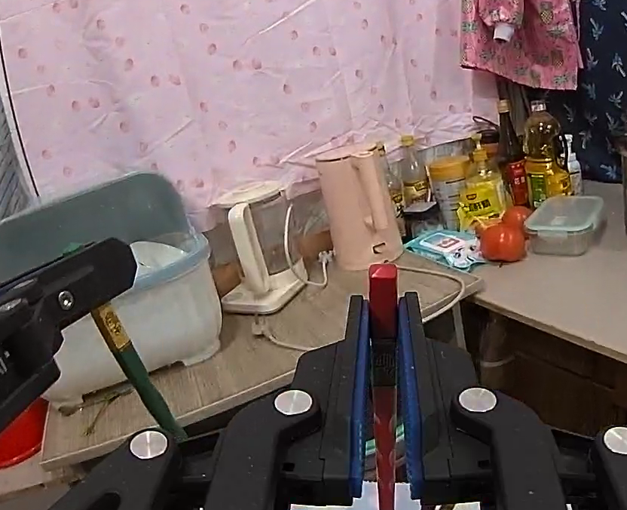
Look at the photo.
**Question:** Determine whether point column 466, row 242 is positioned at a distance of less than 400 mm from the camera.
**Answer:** No

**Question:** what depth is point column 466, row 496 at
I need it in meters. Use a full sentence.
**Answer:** In camera coordinates, point column 466, row 496 has a depth of 0.065 m.

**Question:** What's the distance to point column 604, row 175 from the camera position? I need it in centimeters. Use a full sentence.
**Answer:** Point column 604, row 175 lies at roughly 112.0 cm from the camera.

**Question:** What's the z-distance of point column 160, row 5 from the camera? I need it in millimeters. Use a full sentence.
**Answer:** The depth of point column 160, row 5 is 810 mm.

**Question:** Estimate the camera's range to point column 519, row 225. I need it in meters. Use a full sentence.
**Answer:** From the viewpoint of this photo, point column 519, row 225 is 0.894 m away.

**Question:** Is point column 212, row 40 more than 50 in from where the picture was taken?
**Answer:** No

